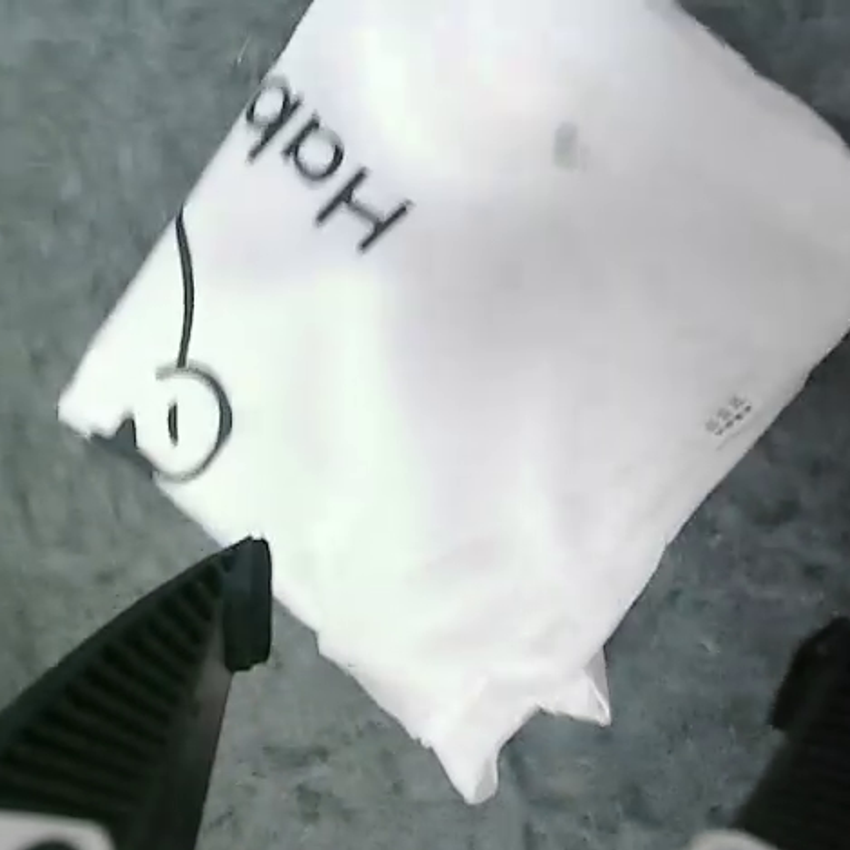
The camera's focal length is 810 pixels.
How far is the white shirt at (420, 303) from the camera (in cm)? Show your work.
True span ~ 16.0 cm
Edge pixels: (208, 165), (709, 492)
Apparent span = sqrt((709 - 208)**2 + (492 - 165)**2) = 598 px
Distance from the camera = focal length * true span / apparent span = 810 * 16.0 / 598 = 21.7 cm
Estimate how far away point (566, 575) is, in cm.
21.2
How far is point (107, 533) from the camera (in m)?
0.240
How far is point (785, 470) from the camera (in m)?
0.208
